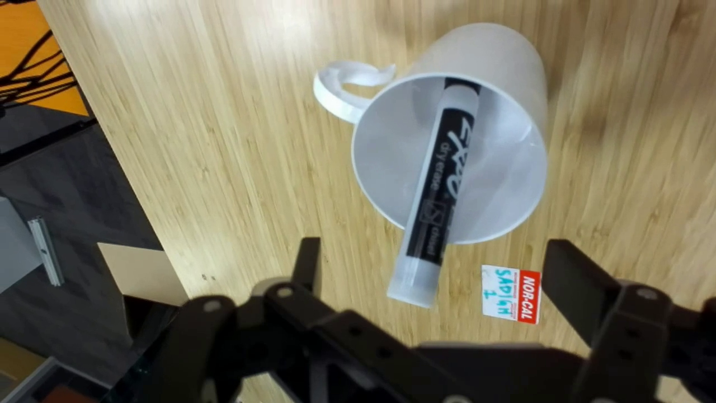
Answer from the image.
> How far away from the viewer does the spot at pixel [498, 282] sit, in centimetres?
28.5
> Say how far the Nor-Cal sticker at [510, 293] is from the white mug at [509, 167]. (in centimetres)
14.0
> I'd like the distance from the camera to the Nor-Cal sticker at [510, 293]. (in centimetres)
28.6
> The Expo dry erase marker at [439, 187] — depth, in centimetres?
16.0
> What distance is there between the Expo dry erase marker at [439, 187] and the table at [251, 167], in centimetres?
18.6
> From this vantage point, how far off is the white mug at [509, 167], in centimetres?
17.7
